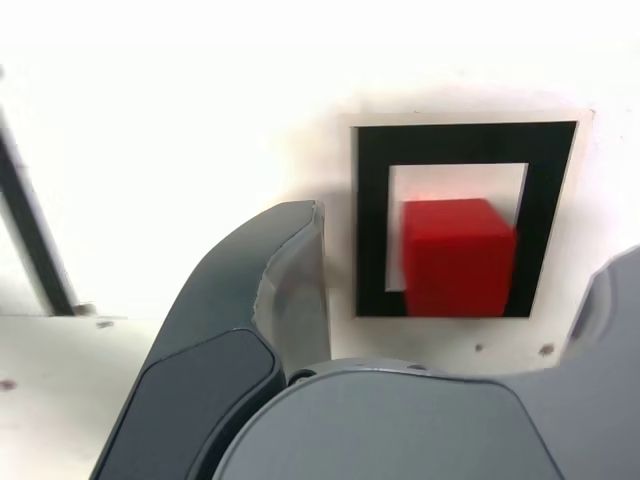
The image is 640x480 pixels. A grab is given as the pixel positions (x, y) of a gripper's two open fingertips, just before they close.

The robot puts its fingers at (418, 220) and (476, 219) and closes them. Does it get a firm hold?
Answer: No

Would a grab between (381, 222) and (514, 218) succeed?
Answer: Yes

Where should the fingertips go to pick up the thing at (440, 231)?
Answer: [[362, 233], [531, 250]]

